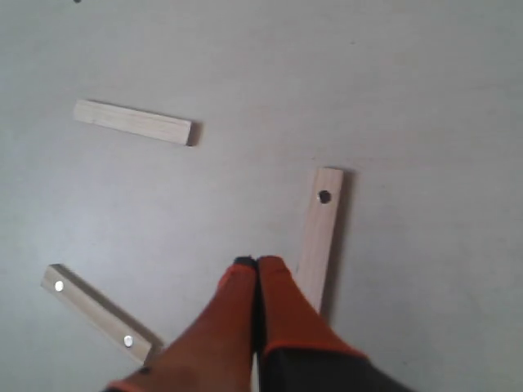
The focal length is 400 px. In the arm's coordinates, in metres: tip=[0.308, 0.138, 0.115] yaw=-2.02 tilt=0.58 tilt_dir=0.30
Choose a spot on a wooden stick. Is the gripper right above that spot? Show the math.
Wooden stick: at (311, 273)
Spot straight below the gripper: (346, 244)
Offset right in the image ≈ -0.021 m
Offset up in the image ≈ -0.019 m
Image right, in the arm's axes = (cos(yaw), sin(yaw)) = (cos(-2.02), sin(-2.02)) = (-0.434, -0.901)
Image up, in the arm's axes = (-sin(yaw), cos(yaw)) = (0.901, -0.434)
Move = offset right × image right + offset up × image up = -0.021 × (-0.434, -0.901) + (-0.019) × (0.901, -0.434) = (-0.008, 0.027) m
New position = tip + move = (0.308, 0.138) + (-0.008, 0.027) = (0.300, 0.165) m
Distance to move = √((-0.008)² + 0.027²) = 0.028 m
Lined up (within 0.02 m)? 0.028 ≥ 0.02, so no
